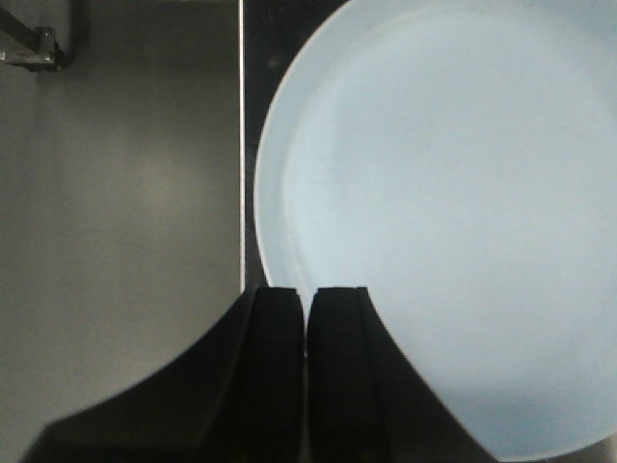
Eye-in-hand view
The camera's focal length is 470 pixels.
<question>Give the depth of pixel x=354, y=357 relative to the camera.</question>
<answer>8.5cm</answer>
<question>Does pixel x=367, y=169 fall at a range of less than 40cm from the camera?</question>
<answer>Yes</answer>
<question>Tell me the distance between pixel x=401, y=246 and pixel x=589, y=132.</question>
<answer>9.5cm</answer>
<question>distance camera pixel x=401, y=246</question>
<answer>19.5cm</answer>
